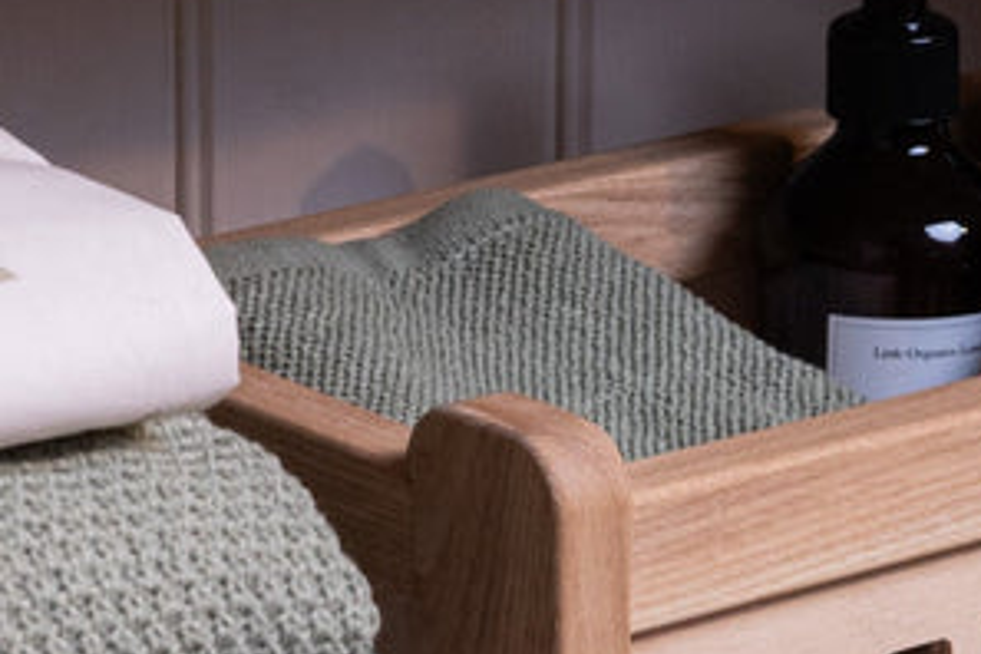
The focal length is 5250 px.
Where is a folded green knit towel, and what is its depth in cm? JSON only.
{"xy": [513, 328], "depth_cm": 124.5}
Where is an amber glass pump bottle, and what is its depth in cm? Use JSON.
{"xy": [893, 186], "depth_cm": 129.0}
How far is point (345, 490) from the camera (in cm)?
113.4
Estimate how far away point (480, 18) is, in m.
1.438
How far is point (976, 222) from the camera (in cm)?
129.3
